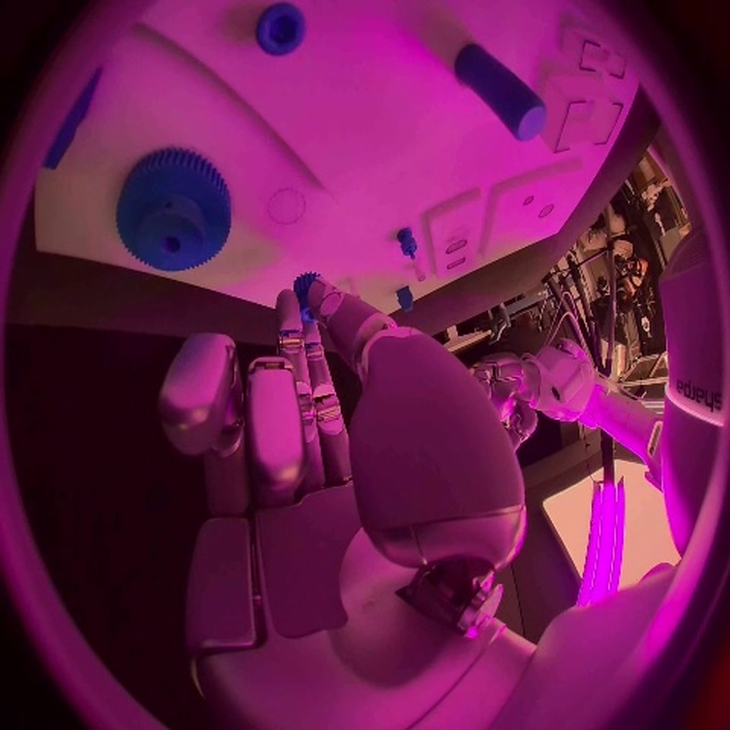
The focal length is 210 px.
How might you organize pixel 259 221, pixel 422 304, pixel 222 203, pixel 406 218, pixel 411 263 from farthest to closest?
pixel 422 304, pixel 411 263, pixel 406 218, pixel 259 221, pixel 222 203

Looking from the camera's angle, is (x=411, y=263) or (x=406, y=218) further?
(x=411, y=263)

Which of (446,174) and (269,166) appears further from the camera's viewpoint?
(446,174)

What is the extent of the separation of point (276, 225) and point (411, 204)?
9.5 centimetres

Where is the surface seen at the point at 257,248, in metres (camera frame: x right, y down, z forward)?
(-0.069, -0.063, 0.121)

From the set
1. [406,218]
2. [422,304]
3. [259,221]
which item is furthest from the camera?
[422,304]

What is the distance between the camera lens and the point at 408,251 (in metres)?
0.158

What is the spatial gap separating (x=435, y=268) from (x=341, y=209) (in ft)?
0.472

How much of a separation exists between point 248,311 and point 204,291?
0.189 ft

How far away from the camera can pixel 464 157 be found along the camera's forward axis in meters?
0.096

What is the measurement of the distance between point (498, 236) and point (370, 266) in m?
0.153

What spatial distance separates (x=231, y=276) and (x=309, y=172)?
86 mm

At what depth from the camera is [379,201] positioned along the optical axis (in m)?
0.119

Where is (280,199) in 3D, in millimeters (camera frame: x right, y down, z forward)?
(-44, -74, 96)

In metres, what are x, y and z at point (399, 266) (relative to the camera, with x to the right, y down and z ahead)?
(0.042, -0.084, 0.208)

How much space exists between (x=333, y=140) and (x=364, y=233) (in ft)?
0.257

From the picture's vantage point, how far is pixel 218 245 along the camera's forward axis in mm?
89

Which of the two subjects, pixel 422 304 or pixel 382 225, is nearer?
pixel 382 225

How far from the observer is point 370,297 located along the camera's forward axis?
251mm

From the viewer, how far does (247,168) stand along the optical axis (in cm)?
7.2

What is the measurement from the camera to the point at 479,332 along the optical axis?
1.391 m

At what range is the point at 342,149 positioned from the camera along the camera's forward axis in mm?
75

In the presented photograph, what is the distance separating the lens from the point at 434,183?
0.373 feet
